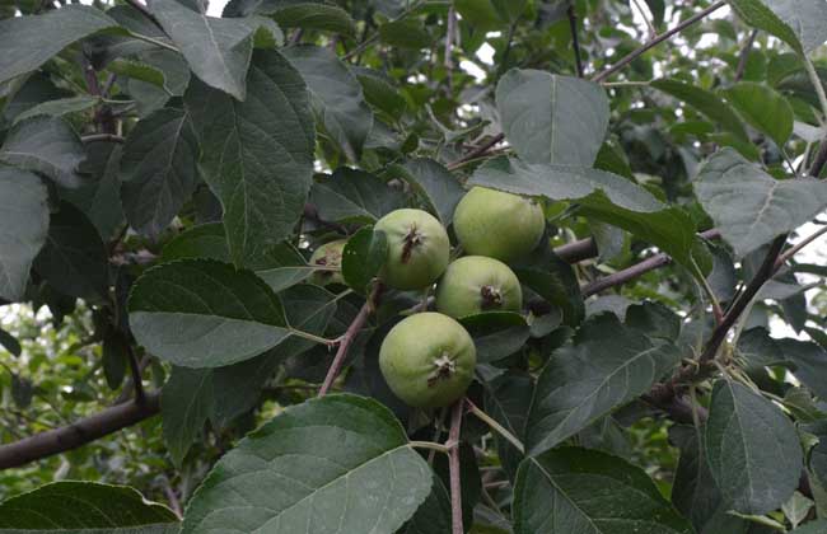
the small leaf seen at (x=205, y=314) camera range (meters)	0.540
the twig seen at (x=350, y=338) depth estimate (meters)	0.545
depth reading for the young fruit seen at (x=428, y=360) (meters)	0.507
